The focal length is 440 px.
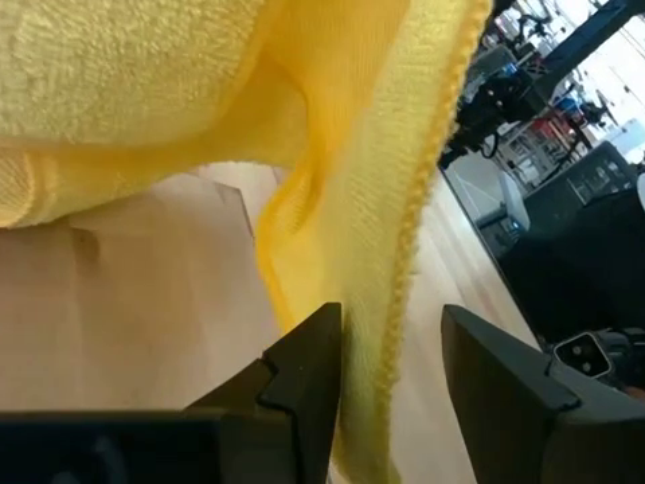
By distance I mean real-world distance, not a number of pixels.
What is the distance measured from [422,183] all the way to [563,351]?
451 mm

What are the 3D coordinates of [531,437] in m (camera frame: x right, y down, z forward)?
(0.030, 0.028, 0.060)

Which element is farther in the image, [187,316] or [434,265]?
[434,265]

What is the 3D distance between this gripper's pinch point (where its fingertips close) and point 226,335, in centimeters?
9.5

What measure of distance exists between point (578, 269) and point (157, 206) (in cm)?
71.1

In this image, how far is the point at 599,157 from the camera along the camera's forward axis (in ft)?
4.585

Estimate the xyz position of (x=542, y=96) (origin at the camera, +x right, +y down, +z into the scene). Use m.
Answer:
(0.393, -0.261, 0.749)

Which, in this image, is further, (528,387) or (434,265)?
(434,265)

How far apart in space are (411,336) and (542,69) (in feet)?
2.255

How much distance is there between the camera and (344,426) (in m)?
0.096

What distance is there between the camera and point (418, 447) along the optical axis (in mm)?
225

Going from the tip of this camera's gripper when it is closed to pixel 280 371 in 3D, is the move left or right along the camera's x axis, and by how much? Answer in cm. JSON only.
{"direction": "left", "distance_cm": 2.5}

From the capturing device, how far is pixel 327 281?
11.4 cm

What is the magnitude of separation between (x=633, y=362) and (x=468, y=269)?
0.665ft

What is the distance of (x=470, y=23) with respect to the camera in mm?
66

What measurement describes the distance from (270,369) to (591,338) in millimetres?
459

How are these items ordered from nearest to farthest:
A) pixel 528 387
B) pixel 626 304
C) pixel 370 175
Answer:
pixel 528 387, pixel 370 175, pixel 626 304

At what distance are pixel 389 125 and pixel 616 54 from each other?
347.1 cm

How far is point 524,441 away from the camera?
0.062m

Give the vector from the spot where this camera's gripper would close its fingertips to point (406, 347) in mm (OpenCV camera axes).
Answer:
(36, 47, 164)

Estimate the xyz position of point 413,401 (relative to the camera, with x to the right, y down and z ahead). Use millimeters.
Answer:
(52, 91, 244)

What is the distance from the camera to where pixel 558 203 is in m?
1.421

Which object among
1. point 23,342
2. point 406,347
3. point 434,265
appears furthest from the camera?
point 434,265

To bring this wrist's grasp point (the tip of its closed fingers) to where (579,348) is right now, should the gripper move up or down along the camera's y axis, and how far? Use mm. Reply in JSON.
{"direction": "down", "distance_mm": 90}

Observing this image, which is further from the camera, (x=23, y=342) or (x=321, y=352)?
(x=23, y=342)

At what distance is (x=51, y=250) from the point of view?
15.3 centimetres

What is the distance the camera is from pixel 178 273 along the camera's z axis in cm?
18.2
